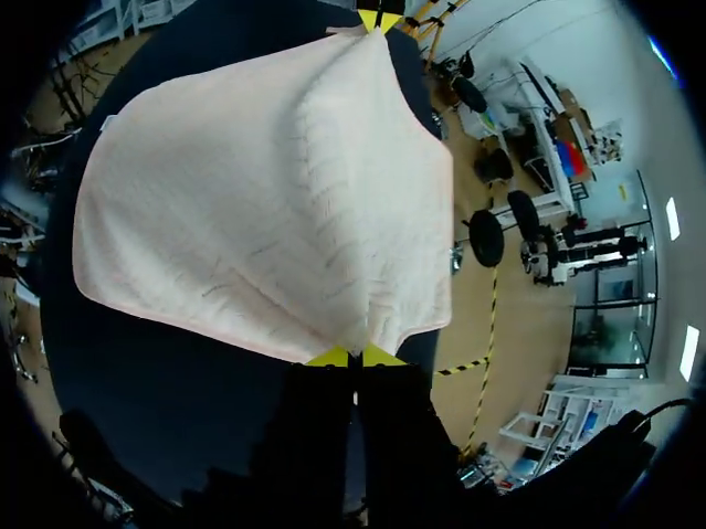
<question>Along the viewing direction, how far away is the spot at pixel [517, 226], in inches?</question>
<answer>72.3</answer>
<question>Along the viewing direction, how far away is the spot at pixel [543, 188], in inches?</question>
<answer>90.1</answer>
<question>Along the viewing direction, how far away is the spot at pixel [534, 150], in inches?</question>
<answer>73.0</answer>
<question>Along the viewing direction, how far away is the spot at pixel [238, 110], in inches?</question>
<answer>7.3</answer>
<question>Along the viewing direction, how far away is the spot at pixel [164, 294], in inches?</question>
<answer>6.1</answer>
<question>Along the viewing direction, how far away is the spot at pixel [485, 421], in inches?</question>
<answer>57.5</answer>
